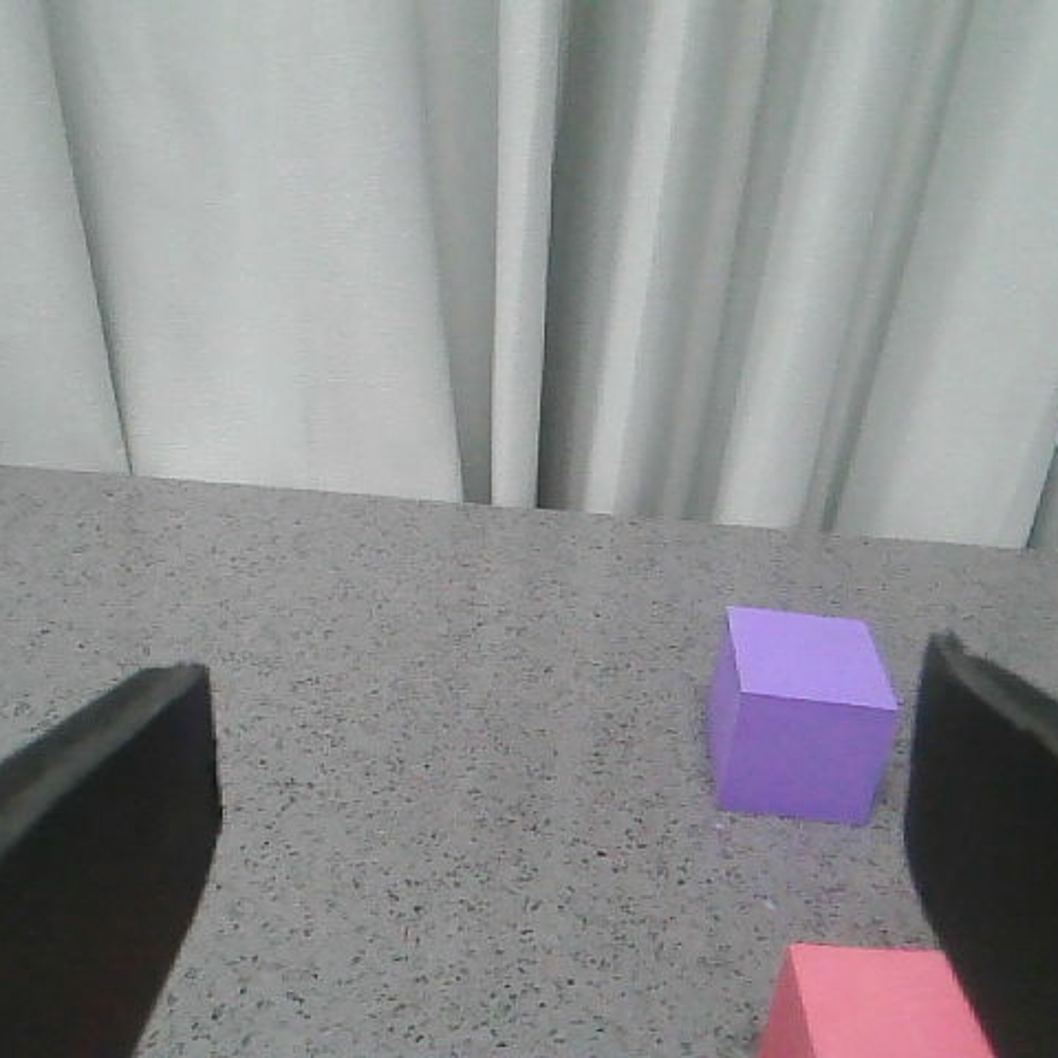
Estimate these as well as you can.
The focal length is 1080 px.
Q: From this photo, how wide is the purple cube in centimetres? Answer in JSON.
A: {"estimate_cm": 7.6}
